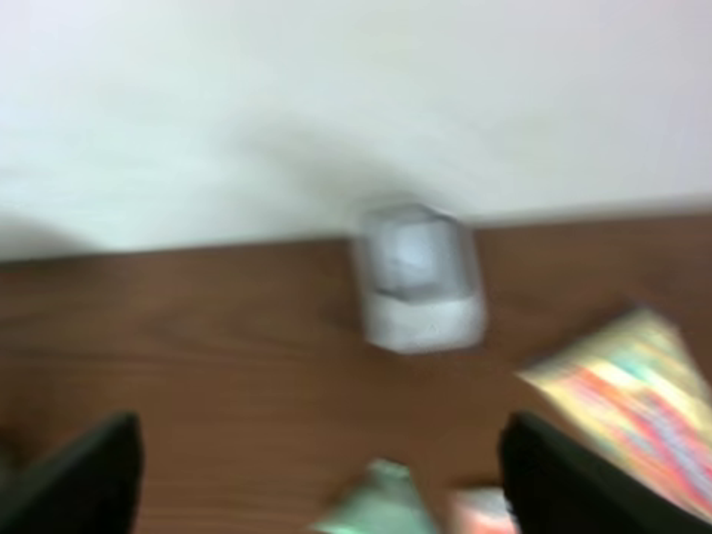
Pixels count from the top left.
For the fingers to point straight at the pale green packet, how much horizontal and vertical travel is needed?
right by 5.1 cm / down by 26.5 cm
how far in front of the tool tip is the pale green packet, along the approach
18.5 cm
